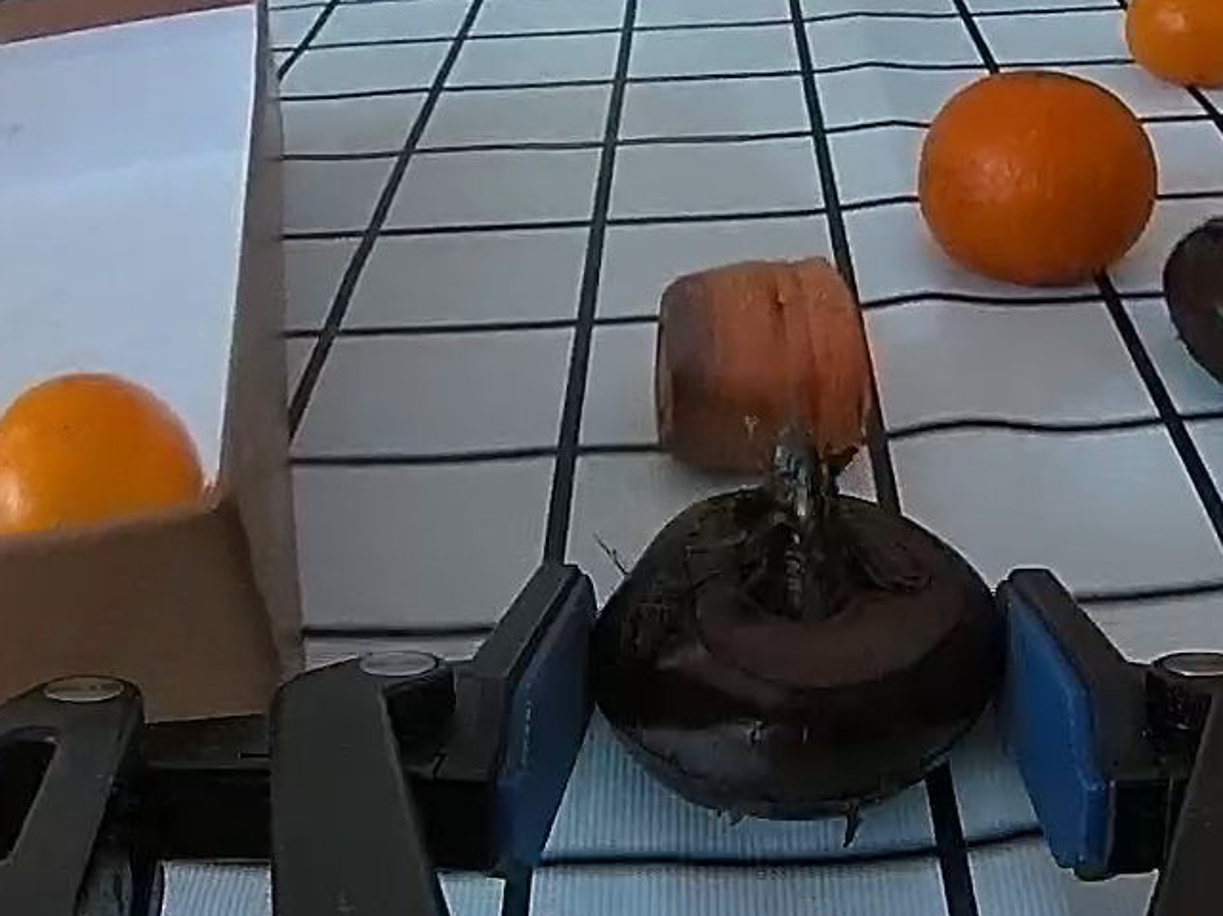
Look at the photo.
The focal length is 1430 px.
If I'm looking into the lens and want the small orange fruit at (1038,178) moved next to the dark fruit at (794,653), do I move it to my right or left? -> right
If a scanner bar swept this photo starting at its right side, which would it pass over sooner, the small orange fruit at (1038,178) or the dark fruit at (794,653)? -> the small orange fruit
If an ultrasonic sensor beside the lens pinged both, which echo would return last: the small orange fruit at (1038,178) or the dark fruit at (794,653)? -> the small orange fruit
Suppose a depth sensor's output is colored so far things are bright and near things are dark. Which of the dark fruit at (794,653) or the small orange fruit at (1038,178) shows up brighter? -> the small orange fruit
